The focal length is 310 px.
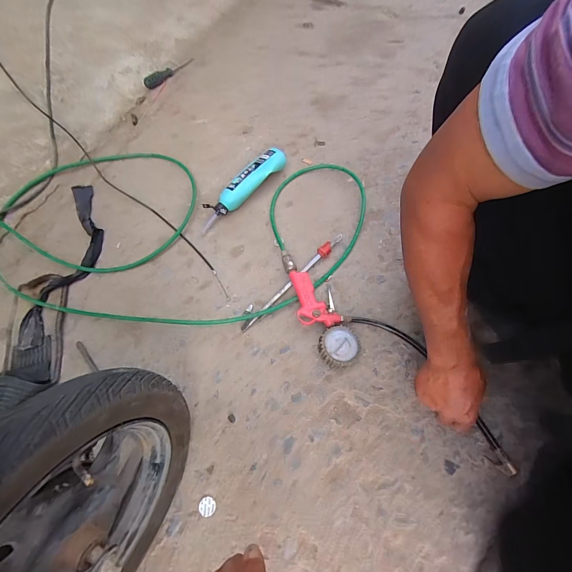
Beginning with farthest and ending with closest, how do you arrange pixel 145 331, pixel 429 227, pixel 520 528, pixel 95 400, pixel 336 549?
1. pixel 145 331
2. pixel 336 549
3. pixel 520 528
4. pixel 429 227
5. pixel 95 400

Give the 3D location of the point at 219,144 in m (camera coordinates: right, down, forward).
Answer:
(-0.166, -0.354, 0.788)

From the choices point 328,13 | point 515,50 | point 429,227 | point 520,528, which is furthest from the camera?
point 328,13

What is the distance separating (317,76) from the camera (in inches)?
35.16

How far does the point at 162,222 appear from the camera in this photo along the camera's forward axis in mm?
711

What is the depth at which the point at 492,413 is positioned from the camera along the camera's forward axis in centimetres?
50.6

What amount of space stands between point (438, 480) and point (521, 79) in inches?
20.17

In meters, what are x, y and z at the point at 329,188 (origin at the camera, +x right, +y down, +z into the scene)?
(0.099, -0.221, 0.715)

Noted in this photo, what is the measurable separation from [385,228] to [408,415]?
0.365 m

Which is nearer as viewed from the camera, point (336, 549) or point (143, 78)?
point (336, 549)

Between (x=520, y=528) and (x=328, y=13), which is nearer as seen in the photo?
(x=520, y=528)

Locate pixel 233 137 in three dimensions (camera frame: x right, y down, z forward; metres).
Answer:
(-0.136, -0.383, 0.809)

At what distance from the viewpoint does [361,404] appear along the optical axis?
52.7cm

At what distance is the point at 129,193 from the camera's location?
75.3 centimetres

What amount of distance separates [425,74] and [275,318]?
0.813 meters

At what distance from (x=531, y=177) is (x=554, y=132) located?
0.043m

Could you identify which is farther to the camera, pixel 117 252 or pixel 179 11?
pixel 179 11

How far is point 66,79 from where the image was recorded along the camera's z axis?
840mm

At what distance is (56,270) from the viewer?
670 mm

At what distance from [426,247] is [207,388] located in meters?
0.424

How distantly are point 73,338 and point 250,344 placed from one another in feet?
1.142

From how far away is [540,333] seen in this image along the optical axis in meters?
0.358

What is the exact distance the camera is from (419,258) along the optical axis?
0.352 metres
